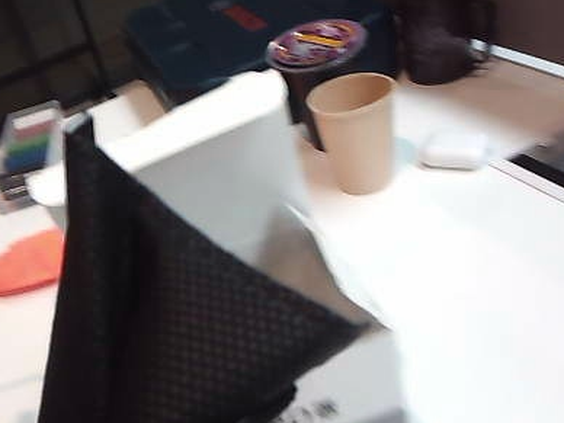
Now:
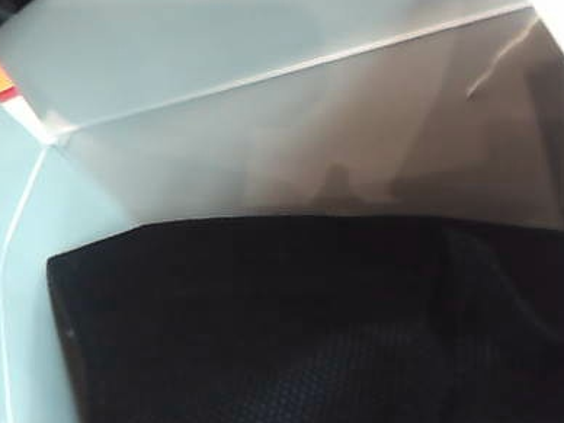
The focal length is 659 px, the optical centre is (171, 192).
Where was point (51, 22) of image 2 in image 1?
hidden
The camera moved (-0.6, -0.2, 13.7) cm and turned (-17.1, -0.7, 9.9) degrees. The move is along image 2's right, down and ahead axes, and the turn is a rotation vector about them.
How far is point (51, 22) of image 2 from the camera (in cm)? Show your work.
In image 1: hidden, so can't triangulate
Estimated depth ~ 14.2 cm
